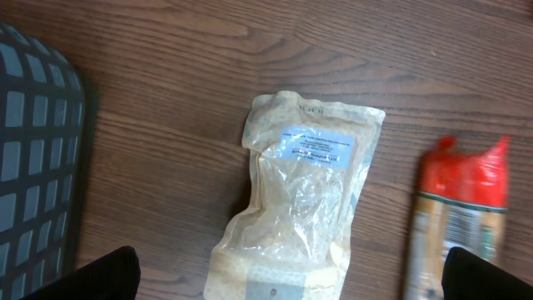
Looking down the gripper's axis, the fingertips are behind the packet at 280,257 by 15.1 centimeters.
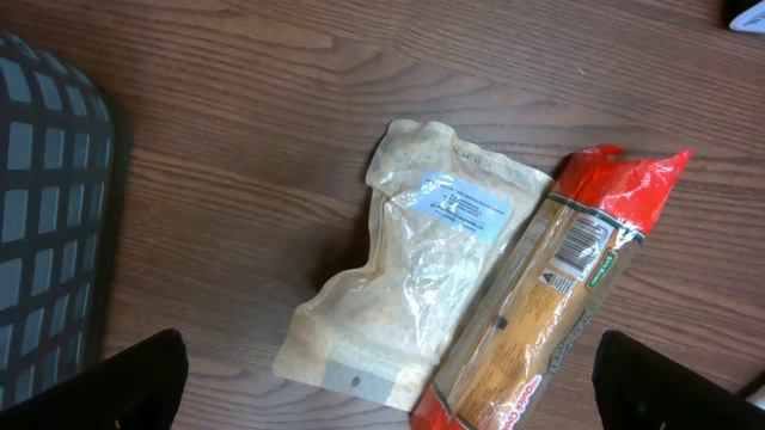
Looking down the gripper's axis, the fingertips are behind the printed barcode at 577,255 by 16.1 centimeters.
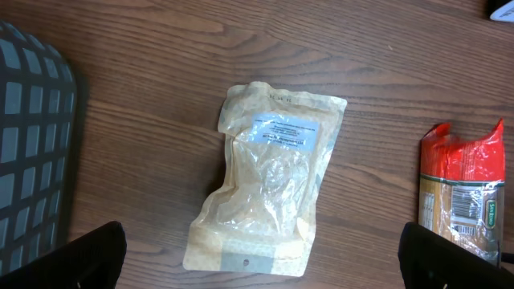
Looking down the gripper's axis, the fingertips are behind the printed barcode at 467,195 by 16.8 centimeters.
